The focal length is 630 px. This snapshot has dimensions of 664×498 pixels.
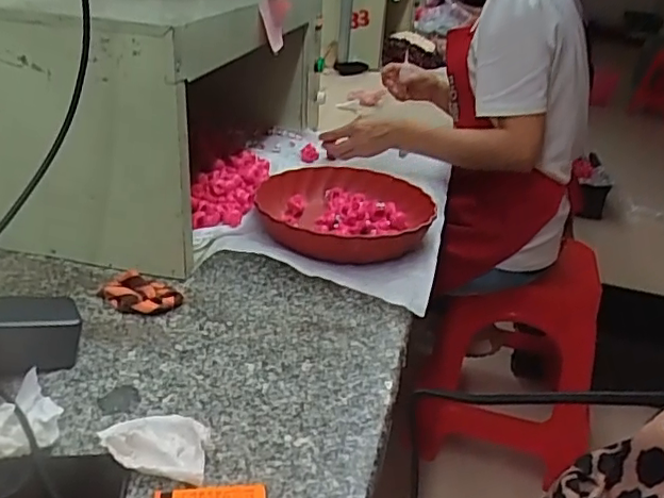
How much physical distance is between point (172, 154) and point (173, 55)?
4.21 inches

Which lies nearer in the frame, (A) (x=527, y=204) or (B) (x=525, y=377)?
(A) (x=527, y=204)

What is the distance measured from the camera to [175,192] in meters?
0.714

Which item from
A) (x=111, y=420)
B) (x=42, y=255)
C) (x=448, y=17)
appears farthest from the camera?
(x=448, y=17)

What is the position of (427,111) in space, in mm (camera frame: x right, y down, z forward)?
(213, -308, 1396)

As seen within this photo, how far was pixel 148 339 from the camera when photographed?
2.085 feet

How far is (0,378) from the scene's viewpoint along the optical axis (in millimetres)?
550

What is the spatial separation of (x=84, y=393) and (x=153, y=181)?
0.261 meters

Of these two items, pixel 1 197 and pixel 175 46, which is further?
pixel 1 197

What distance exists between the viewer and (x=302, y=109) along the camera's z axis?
4.240 ft

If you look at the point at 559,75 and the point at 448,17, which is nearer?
the point at 559,75

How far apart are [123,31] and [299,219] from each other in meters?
0.363

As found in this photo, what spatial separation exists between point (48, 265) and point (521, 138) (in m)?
0.791

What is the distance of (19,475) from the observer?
477 millimetres

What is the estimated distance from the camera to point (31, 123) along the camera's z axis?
2.437 ft

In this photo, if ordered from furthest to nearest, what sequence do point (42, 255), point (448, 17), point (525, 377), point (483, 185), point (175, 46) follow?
1. point (448, 17)
2. point (525, 377)
3. point (483, 185)
4. point (42, 255)
5. point (175, 46)

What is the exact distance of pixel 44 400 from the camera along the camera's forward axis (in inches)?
20.49

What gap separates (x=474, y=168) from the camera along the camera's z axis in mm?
1162

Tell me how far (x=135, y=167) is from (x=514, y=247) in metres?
0.785

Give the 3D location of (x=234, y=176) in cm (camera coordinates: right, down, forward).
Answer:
(-14.5, -10.8, 92.8)

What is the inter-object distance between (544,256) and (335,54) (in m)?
0.987

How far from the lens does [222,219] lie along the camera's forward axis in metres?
0.844

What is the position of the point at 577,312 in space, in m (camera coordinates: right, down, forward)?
(0.580, 0.150, 1.478)
